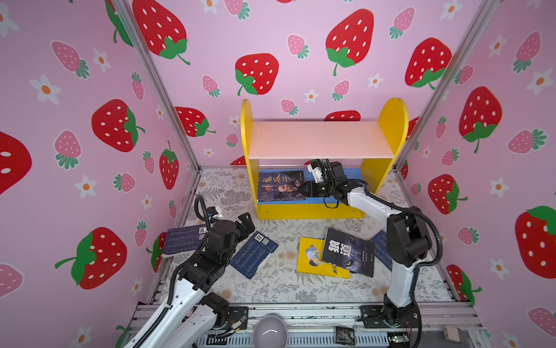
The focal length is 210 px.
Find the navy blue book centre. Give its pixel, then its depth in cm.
(259, 248), 91.9 cm
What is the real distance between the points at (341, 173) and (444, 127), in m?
0.55
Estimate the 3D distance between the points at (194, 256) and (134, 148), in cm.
51.0
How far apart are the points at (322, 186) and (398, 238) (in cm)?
36.1
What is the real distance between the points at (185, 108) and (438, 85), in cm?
112.7
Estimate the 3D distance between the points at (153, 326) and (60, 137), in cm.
50.4
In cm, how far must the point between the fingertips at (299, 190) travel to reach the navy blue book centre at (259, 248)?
30.8
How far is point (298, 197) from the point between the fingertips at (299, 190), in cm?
4.3
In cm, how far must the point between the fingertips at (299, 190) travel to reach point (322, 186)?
13.4
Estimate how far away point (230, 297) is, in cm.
80.3
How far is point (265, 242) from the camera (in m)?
0.94
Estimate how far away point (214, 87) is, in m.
0.93
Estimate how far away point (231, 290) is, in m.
0.82
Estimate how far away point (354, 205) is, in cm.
68.3
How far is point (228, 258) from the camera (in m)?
0.57
